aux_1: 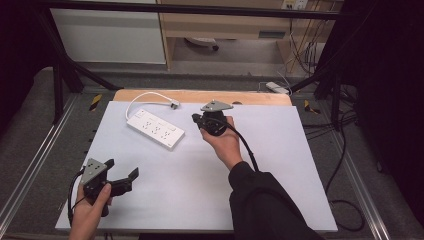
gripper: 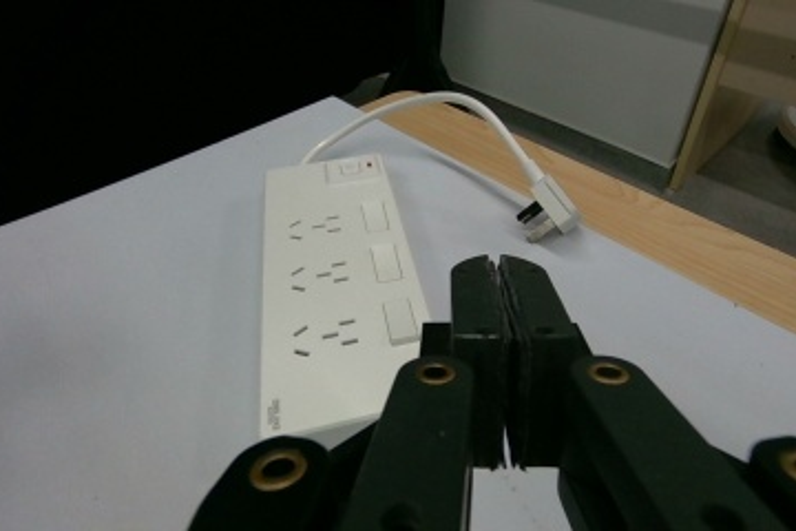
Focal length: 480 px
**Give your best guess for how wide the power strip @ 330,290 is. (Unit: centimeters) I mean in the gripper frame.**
Close to 8.6 cm.

